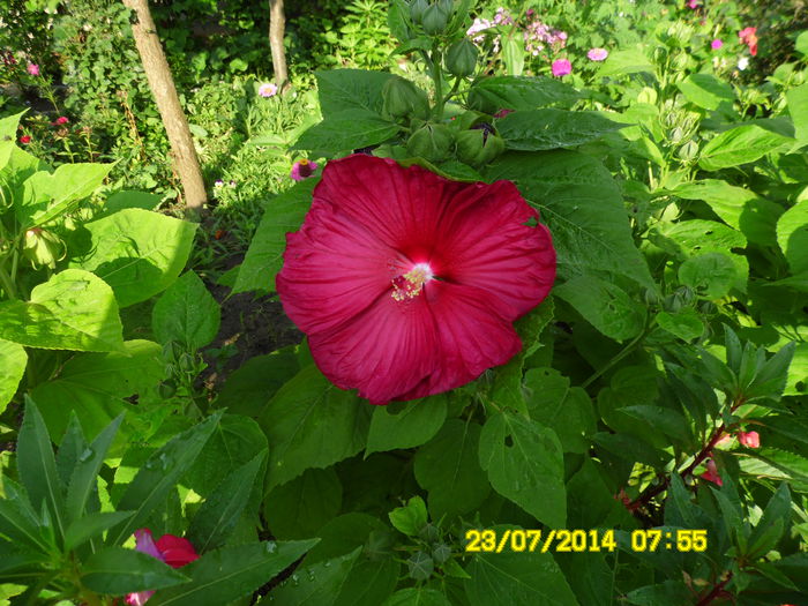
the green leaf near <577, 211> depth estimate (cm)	49.3
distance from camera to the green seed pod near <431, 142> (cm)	48.5
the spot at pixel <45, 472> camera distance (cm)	39.7
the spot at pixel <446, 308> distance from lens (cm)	50.8
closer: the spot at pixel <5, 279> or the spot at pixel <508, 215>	spot at pixel <508, 215>
